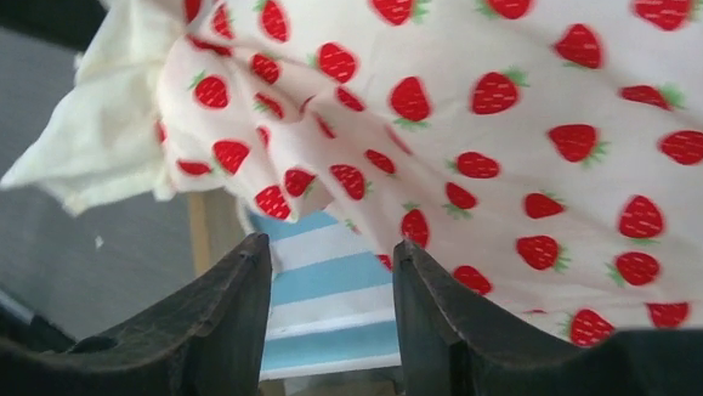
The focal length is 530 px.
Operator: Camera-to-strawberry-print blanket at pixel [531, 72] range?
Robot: 169 mm
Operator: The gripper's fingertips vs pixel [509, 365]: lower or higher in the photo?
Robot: higher
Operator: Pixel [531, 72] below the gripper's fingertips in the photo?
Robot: no
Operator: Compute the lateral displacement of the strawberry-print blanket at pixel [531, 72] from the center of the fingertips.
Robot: 65 mm right
